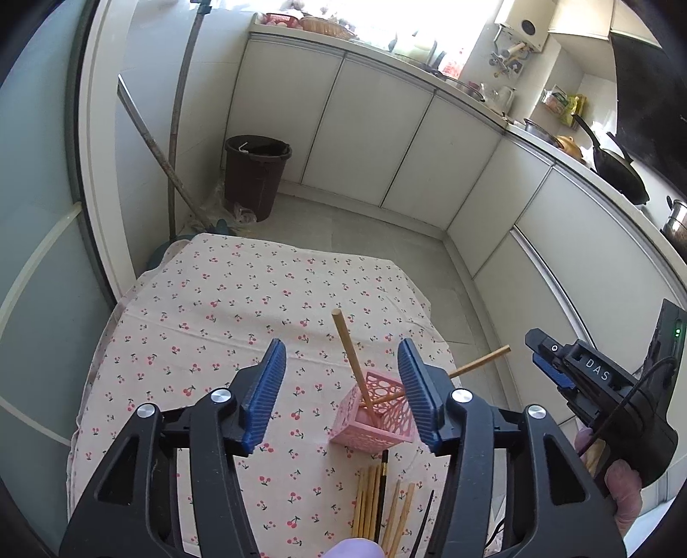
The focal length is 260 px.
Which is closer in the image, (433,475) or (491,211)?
(433,475)

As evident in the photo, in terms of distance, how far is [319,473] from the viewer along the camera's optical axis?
0.274 m

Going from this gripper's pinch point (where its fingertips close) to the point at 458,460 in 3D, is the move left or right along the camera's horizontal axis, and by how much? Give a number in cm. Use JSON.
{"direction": "right", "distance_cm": 3.0}

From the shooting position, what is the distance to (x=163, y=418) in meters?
0.064

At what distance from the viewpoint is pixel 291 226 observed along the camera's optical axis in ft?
3.556

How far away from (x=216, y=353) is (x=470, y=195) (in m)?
1.307

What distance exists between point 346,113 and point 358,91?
0.111 metres

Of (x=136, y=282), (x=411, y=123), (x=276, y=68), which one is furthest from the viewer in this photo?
(x=411, y=123)

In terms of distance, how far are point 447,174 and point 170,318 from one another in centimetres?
124.5

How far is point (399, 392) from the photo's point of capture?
29.9 centimetres

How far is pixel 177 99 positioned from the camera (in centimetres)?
37.3

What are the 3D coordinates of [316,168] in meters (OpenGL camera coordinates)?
(-0.123, 0.506, -1.120)

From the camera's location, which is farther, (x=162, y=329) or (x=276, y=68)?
(x=276, y=68)

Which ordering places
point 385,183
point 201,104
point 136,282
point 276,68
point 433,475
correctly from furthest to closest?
point 385,183
point 276,68
point 201,104
point 136,282
point 433,475

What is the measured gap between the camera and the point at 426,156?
3.537 feet

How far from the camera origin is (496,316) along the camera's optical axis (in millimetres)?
911

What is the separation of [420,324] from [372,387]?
25.2cm

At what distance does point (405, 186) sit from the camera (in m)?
1.195

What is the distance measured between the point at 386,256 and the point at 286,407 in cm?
91.2

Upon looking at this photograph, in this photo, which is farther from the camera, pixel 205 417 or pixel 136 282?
pixel 136 282

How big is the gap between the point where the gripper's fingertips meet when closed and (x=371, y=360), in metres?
0.317

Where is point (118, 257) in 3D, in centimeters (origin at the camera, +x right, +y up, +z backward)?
(-37.3, 3.8, -32.0)

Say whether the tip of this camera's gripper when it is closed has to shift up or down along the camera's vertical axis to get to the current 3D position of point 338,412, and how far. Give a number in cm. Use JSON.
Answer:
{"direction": "down", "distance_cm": 15.1}

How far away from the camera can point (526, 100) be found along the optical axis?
3.422 feet

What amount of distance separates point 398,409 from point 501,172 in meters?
1.145

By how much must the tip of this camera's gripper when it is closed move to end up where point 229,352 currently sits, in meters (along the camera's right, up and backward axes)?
(-0.168, -0.071, -0.226)

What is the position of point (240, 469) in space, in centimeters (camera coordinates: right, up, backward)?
(-12.5, -23.1, -24.4)
